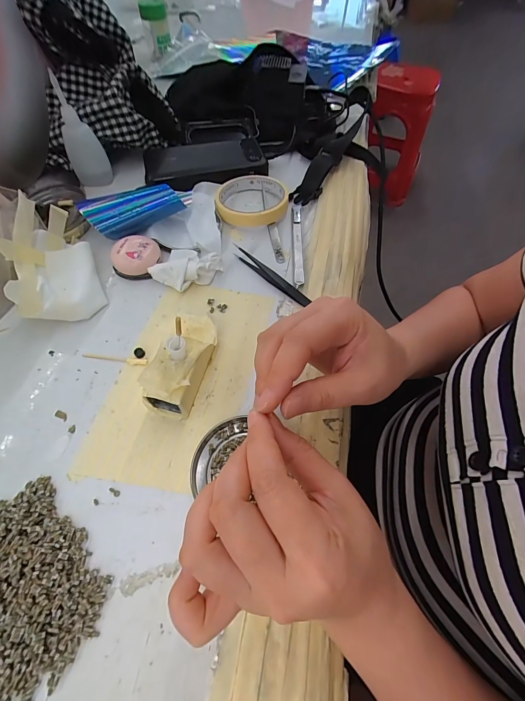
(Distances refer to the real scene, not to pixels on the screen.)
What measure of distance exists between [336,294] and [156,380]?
7.87 inches

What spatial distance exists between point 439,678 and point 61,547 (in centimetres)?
23.2

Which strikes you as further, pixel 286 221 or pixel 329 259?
pixel 286 221

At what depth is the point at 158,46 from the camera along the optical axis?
1.998 ft

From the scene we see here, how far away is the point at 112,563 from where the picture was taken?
20.2cm

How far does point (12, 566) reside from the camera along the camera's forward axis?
0.192 metres

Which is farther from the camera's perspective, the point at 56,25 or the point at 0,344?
the point at 56,25

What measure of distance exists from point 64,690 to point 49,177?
50.2 centimetres

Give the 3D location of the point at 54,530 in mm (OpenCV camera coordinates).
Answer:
(-137, 118, 204)

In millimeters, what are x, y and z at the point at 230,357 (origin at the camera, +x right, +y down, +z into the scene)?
(-29, 6, 282)

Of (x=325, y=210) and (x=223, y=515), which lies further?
(x=325, y=210)

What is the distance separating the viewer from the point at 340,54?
2.146ft

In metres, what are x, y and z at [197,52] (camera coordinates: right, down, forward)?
(-0.137, -0.633, 0.657)

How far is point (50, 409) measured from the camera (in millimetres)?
252

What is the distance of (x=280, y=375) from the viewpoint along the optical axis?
6.59 inches

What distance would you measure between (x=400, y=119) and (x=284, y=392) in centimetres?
186.7

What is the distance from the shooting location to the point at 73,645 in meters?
0.179

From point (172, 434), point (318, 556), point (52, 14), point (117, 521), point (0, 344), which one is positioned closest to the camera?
point (318, 556)

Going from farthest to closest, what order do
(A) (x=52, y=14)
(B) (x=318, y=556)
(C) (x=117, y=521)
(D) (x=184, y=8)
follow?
1. (D) (x=184, y=8)
2. (A) (x=52, y=14)
3. (C) (x=117, y=521)
4. (B) (x=318, y=556)

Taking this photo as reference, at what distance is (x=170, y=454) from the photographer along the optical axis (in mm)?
238

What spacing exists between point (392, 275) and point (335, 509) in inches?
77.27

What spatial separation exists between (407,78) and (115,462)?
6.451 feet

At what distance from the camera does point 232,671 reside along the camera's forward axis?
0.174 meters
